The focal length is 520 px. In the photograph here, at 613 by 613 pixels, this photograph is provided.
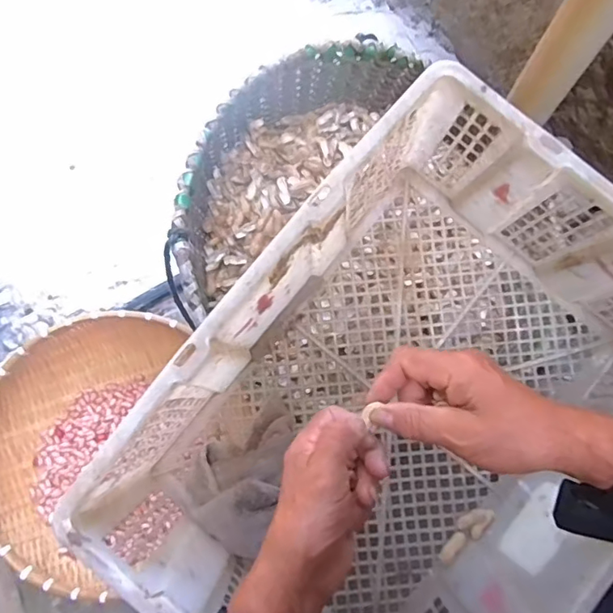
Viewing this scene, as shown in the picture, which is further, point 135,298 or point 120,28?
point 120,28

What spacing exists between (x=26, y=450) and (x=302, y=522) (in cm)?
59.3

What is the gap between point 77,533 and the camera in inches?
15.08

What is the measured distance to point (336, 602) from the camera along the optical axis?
0.54 meters

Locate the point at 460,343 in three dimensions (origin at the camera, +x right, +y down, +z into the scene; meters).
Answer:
(0.169, 0.040, 0.567)

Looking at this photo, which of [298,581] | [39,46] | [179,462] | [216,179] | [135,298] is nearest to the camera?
[298,581]

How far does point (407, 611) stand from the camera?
533 millimetres

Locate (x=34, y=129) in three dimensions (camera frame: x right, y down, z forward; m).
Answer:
(-0.529, -0.344, 1.007)

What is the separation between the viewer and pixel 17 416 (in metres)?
0.75

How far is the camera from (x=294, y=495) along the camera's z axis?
339mm

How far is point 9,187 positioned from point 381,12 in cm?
79.4

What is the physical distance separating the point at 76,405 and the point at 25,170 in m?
0.49

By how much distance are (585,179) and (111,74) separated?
3.112 feet

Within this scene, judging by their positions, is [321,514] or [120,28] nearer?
[321,514]

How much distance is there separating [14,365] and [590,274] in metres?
0.74

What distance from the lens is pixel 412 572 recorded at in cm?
54.1

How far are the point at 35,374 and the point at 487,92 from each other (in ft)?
2.28

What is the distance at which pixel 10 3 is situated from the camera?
1.09 m

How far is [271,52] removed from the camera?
1053mm

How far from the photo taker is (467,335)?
1.863ft

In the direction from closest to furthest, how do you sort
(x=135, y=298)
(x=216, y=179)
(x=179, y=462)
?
(x=179, y=462), (x=216, y=179), (x=135, y=298)

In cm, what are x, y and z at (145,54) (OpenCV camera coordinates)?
(-32.9, -51.6, 106.2)

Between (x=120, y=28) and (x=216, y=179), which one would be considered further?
(x=120, y=28)
